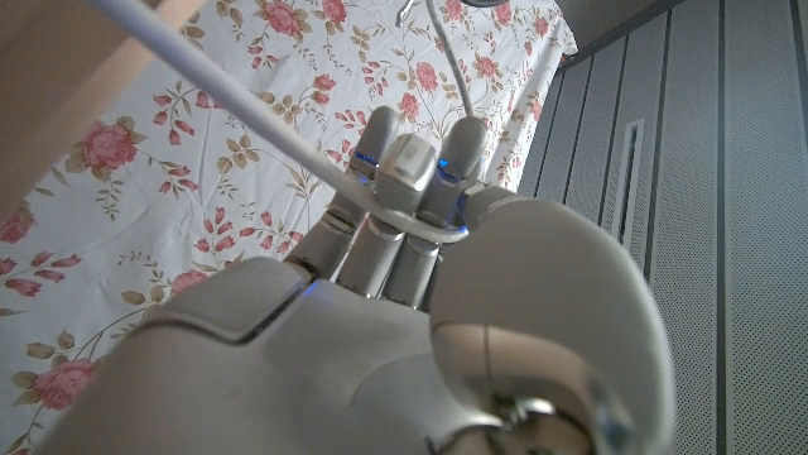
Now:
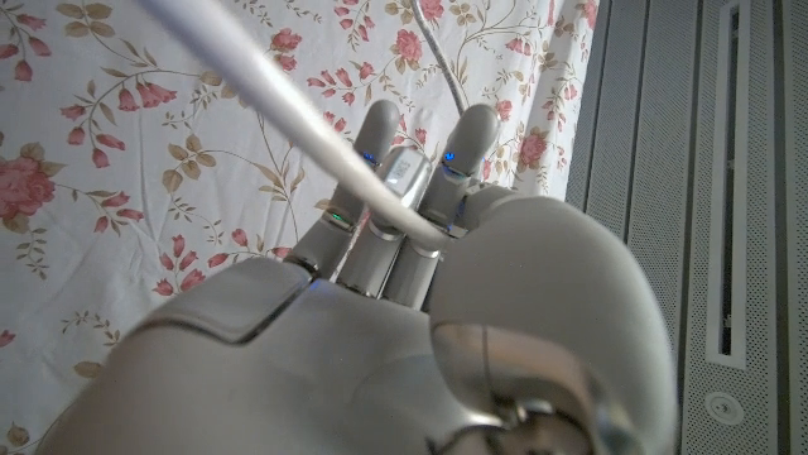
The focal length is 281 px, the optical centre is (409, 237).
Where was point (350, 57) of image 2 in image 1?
[368, 104]
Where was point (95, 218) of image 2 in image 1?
[161, 181]
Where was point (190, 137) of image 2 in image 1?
[243, 136]
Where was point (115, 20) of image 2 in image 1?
[205, 41]
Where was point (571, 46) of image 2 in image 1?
[520, 130]
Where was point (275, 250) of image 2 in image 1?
[291, 234]
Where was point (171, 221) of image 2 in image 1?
[217, 196]
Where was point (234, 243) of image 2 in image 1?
[261, 221]
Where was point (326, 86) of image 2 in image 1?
[348, 121]
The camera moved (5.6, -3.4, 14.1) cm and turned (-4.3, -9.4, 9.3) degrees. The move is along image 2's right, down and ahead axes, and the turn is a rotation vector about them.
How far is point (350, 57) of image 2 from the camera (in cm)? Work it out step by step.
Same point in image 1: (368, 104)
Lens distortion: small, but non-square pixels can throw off triangulation
Depth ~ 43.2 cm
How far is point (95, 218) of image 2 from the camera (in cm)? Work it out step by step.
Same point in image 1: (161, 181)
Lens distortion: small
With the camera's turn undone = (161, 181) rotated by (4.3, 9.4, -9.3) degrees = (224, 200)
Disparity in x = 224 - 95 = 129 px
Pixels from centre = 224 - 409 = -185 px
Depth = (focal length * move right - pixels from centre * move ahead) / disparity = (281 * 5.6 - (-185) * 14.1) / 129 = (1573.6 - (-2608.5)) / 129 = 4182.1 / 129 = 32.4 cm
